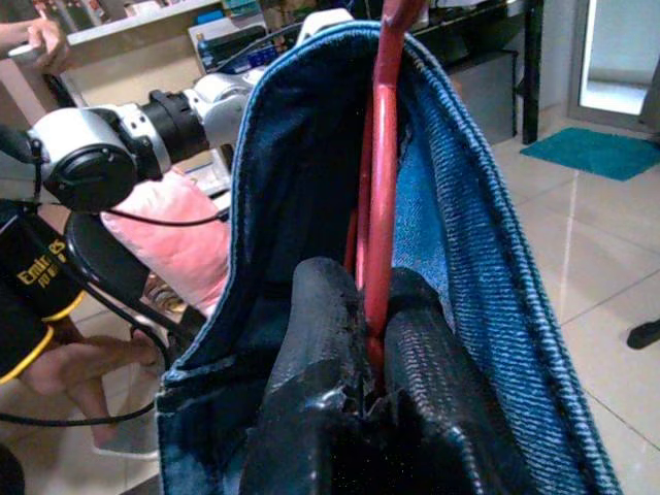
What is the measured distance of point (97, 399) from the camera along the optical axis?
1.022m

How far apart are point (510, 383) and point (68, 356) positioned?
1073 mm

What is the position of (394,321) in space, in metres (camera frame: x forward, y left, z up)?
(0.073, -0.011, -0.014)

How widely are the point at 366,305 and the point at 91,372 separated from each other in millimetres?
1085

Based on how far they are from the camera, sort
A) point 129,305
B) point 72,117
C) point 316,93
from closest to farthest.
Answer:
point 316,93 → point 72,117 → point 129,305

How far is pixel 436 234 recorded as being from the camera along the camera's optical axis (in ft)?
0.343

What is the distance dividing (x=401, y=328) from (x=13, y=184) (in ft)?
1.098

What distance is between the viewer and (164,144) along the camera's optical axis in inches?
13.71

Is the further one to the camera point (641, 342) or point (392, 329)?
point (641, 342)

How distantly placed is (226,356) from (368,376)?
0.114 metres

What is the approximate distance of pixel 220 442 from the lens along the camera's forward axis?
167 mm

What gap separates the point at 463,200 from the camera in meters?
0.083

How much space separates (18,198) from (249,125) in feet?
0.925

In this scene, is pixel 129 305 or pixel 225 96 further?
pixel 129 305

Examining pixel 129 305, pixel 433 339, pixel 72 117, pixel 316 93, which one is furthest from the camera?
pixel 129 305

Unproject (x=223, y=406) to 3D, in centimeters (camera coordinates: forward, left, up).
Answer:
(16.7, 4.3, -6.6)

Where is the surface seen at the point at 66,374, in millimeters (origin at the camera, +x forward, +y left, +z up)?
(921, 590, -293)

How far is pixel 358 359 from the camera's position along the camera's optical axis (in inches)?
2.48

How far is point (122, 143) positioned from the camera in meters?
0.328

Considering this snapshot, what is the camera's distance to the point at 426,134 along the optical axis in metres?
0.092

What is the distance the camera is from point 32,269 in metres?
0.852

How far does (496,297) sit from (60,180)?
32.6 centimetres
